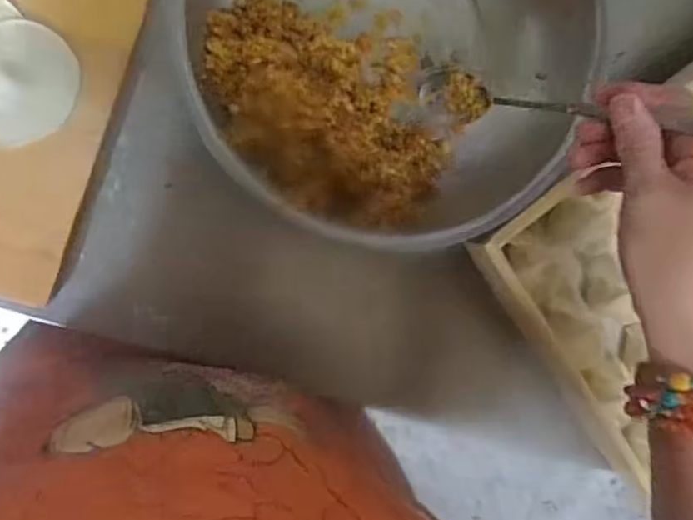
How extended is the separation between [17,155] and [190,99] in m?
0.131

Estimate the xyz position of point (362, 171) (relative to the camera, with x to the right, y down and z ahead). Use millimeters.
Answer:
(10, -63, 426)

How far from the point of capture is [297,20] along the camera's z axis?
0.441 metres

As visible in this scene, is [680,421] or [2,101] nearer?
[680,421]

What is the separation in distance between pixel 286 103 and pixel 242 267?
307 millimetres

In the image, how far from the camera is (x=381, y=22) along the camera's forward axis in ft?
1.524

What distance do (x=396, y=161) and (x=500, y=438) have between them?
1.192 m

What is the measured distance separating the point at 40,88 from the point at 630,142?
0.369 metres

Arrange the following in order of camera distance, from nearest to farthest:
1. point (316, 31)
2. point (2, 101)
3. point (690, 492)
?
point (690, 492) < point (2, 101) < point (316, 31)

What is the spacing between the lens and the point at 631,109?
334 millimetres

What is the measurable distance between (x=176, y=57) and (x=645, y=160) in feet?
0.899

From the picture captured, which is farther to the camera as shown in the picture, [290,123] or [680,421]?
[290,123]

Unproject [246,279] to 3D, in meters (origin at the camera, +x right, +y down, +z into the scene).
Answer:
(-0.114, 0.019, 0.692)

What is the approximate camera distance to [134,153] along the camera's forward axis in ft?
1.443

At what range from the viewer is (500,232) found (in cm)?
43.4

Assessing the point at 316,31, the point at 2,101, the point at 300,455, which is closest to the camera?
the point at 300,455

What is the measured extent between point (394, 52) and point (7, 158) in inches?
11.37

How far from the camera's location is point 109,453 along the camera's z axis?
0.260 m

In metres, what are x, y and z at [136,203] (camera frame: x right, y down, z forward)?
(-0.157, -0.043, 0.452)

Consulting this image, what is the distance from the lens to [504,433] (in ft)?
4.895

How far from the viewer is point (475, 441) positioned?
1.493 metres

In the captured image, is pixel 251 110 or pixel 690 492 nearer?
pixel 690 492

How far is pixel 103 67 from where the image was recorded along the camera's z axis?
1.360 ft
